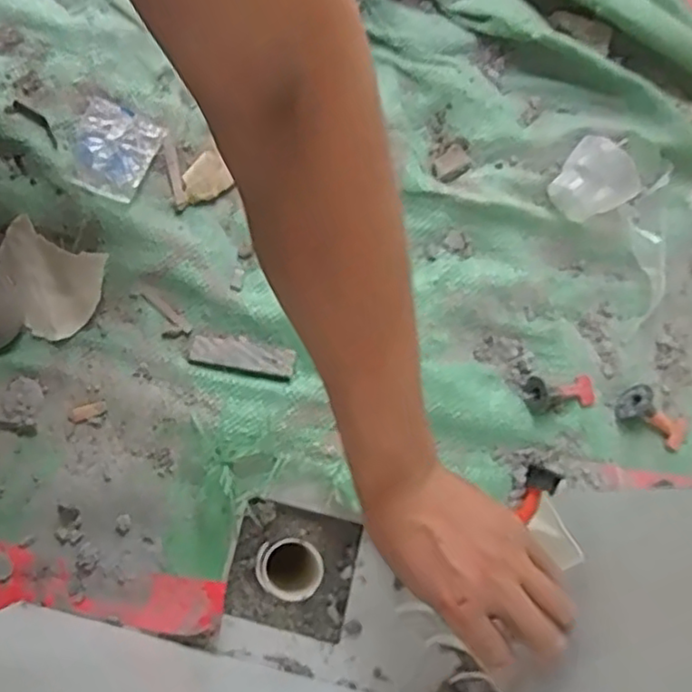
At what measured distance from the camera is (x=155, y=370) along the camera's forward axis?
1.836 feet

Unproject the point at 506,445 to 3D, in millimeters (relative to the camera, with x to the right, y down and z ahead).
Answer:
(132, 87, 599)

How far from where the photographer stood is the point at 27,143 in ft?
1.927

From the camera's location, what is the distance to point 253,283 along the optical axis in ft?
1.934

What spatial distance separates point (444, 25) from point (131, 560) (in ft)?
1.900

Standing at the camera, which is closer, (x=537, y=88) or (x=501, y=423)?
(x=501, y=423)

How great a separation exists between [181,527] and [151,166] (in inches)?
13.03

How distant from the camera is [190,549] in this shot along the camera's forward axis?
529 mm

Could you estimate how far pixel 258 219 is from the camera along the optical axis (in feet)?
1.186

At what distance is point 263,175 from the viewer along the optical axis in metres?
0.334

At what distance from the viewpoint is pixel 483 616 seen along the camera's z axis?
439mm

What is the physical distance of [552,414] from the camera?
611 mm

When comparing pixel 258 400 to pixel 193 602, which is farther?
pixel 258 400

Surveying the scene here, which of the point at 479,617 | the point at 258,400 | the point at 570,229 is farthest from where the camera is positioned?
the point at 570,229

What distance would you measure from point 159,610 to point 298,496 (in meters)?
0.149

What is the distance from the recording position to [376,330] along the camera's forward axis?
1.256 ft

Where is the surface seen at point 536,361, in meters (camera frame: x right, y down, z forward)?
(0.160, 0.016, 0.619)

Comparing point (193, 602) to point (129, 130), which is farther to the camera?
point (129, 130)

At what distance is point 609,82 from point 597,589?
1.511 feet

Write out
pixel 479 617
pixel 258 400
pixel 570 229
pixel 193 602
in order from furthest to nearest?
pixel 570 229
pixel 258 400
pixel 193 602
pixel 479 617

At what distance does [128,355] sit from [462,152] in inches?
14.21

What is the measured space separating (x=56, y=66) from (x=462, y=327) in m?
0.459

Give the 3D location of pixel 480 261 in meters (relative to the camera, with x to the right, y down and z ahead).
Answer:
(0.114, -0.073, 0.632)
